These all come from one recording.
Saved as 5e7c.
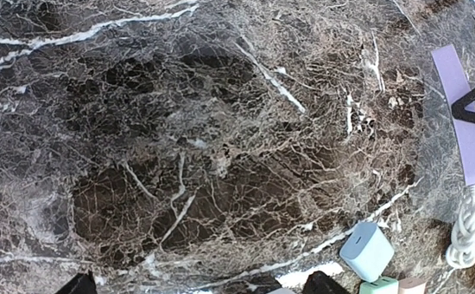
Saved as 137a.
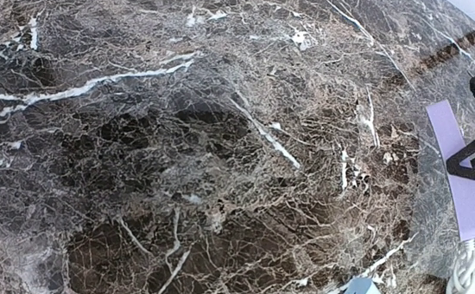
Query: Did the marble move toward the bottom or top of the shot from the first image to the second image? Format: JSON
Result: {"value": "bottom"}
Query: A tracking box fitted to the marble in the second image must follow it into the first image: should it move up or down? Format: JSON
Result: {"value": "up"}
